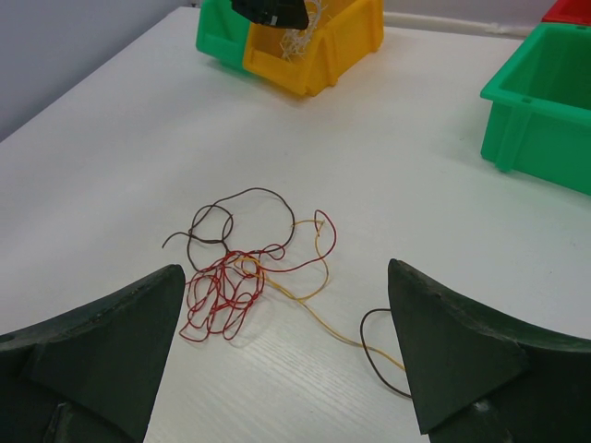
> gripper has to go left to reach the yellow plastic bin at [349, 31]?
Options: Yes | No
No
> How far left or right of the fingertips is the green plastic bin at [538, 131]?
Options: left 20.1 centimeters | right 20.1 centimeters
right 20.1 centimeters
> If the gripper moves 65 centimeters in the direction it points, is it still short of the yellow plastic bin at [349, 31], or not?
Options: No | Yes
No
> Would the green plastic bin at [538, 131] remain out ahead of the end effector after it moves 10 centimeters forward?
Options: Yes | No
Yes
